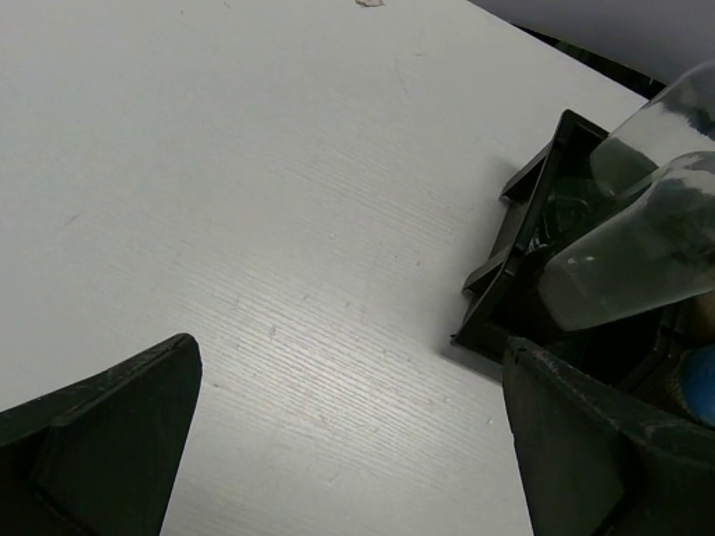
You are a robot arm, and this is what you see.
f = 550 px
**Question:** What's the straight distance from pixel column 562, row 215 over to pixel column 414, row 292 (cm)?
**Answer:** I'd say 11.7 cm.

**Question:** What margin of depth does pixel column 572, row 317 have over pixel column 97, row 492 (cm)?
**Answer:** Approximately 24.2 cm.

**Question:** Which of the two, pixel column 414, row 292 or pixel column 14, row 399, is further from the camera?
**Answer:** Pixel column 414, row 292, I'd say.

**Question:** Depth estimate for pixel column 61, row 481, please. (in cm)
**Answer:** Depth: 8.3 cm.

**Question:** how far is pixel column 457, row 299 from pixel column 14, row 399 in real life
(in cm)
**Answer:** 30.2 cm

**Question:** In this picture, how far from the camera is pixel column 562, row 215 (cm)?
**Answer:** 36.9 cm.

